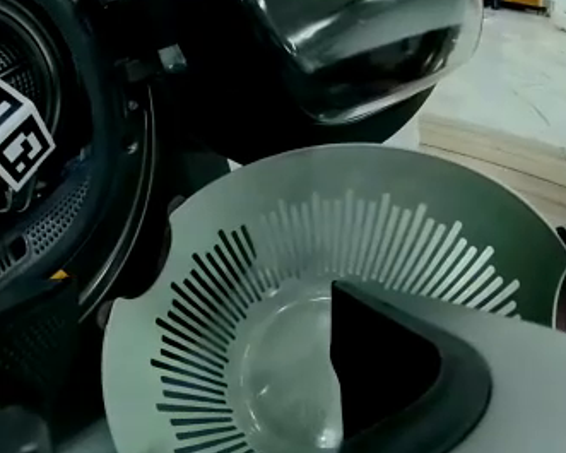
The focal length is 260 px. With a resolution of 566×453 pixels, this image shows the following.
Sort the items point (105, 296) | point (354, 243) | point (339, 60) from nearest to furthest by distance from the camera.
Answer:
point (339, 60) < point (105, 296) < point (354, 243)

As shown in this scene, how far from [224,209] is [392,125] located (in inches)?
10.46

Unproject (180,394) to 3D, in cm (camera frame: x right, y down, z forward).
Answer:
(-9.0, 17.4, 23.5)

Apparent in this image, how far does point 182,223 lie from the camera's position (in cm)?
24.8

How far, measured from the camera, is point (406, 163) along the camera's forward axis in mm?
252

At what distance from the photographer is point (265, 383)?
0.402m

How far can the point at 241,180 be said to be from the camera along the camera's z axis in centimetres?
26.8

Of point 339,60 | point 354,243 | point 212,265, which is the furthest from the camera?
point 354,243

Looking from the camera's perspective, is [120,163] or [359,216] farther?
[359,216]

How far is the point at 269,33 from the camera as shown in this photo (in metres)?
0.137

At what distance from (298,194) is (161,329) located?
209 millimetres

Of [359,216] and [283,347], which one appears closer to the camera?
[359,216]

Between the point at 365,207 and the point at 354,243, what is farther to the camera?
the point at 354,243

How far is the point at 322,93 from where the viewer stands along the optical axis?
0.617 feet

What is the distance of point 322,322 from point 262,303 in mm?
104

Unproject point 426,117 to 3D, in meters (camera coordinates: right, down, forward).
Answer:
(0.687, -0.457, 1.110)

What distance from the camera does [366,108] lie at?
8.74 inches

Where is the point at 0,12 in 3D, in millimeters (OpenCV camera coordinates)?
(-202, -151, 69)

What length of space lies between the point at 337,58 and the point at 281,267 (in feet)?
1.006

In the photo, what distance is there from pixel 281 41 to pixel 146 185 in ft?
0.638

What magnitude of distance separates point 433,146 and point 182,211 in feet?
2.985

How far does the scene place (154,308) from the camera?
234mm

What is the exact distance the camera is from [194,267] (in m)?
0.285
